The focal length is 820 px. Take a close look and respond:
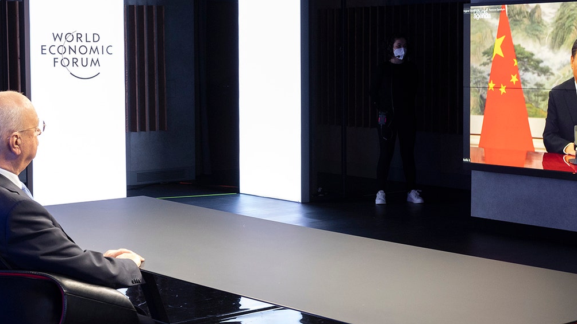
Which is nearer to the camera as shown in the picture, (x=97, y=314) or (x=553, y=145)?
(x=97, y=314)

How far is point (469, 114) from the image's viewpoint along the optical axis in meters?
6.90

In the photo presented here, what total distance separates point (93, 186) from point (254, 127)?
201cm

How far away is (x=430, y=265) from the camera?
277 centimetres

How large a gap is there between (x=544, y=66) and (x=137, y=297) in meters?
3.52

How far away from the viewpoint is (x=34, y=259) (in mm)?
2293

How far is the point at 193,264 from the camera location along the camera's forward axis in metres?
2.78

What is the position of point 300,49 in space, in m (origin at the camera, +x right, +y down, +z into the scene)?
(0.12, -1.10, 8.04)

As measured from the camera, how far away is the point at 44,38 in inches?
265

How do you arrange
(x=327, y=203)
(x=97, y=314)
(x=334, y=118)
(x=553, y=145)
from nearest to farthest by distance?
(x=97, y=314)
(x=553, y=145)
(x=327, y=203)
(x=334, y=118)

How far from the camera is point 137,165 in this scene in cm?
928

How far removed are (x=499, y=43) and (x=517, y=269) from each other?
4.19 metres

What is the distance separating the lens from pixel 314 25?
26.6 ft

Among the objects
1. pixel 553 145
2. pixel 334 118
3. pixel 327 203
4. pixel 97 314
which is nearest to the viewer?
pixel 97 314

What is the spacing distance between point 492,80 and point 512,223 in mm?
1216

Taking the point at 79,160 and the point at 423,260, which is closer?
the point at 423,260

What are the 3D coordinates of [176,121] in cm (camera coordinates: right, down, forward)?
(-129, -46, 945)

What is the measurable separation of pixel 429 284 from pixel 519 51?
4.37m

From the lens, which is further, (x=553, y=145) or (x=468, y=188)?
(x=468, y=188)

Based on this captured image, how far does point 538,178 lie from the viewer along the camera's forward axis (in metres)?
6.52

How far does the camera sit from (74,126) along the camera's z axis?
6993mm

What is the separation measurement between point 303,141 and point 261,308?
3.56m

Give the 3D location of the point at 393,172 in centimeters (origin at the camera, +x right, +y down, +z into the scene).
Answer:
(124, 12, 970)
